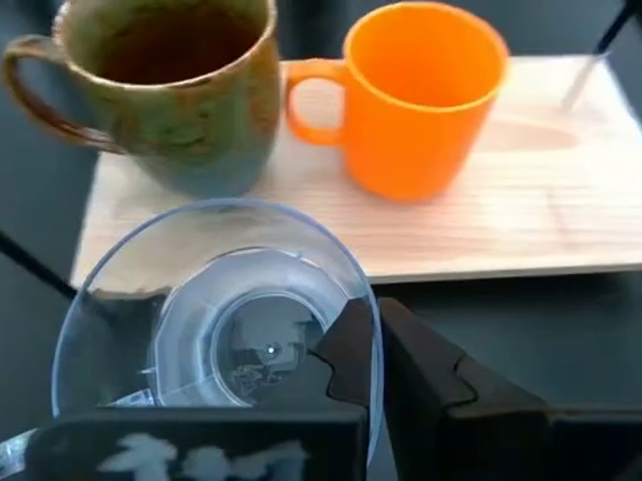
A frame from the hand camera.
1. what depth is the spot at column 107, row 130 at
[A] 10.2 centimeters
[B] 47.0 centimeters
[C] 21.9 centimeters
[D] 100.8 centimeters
C
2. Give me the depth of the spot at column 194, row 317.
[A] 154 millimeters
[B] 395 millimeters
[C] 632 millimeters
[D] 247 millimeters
A
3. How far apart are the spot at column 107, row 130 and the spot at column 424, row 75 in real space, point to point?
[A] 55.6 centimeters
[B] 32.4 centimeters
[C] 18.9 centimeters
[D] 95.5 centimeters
C
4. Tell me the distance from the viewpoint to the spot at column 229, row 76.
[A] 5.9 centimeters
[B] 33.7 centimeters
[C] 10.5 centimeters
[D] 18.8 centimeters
D
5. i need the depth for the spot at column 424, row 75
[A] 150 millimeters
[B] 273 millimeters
B
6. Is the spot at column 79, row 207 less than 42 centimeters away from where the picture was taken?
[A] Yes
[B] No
A
